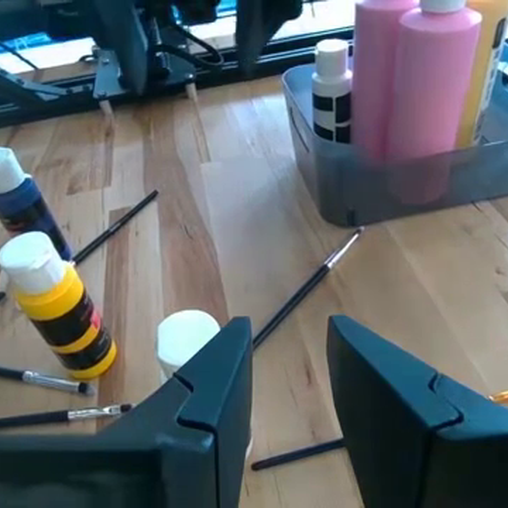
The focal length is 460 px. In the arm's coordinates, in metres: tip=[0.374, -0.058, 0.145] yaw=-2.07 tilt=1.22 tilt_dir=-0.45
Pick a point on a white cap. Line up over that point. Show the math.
White cap: at (28, 260)
Going straight down, the gripper lands: below the image
Gap right in the image ≈ -0.130 m
Gap up in the image ≈ 0.099 m
Image right, in the arm's axes = (cos(yaw), sin(yaw)) = (cos(-2.07), sin(-2.07)) = (-0.479, -0.878)
Image up, in the arm's axes = (-sin(yaw), cos(yaw)) = (0.878, -0.479)
Move = gap right × image right + gap up × image up = -0.130 × (-0.479, -0.878) + 0.099 × (0.878, -0.479) = (0.149, 0.067) m
Goal = tip + move = (0.374, -0.058) + (0.149, 0.067) = (0.523, 0.009) m
Length of the move = √(0.149² + 0.067²) = 0.163 m
Lined up to begin with (within 0.02 m)? 0.163 ≥ 0.02, so no
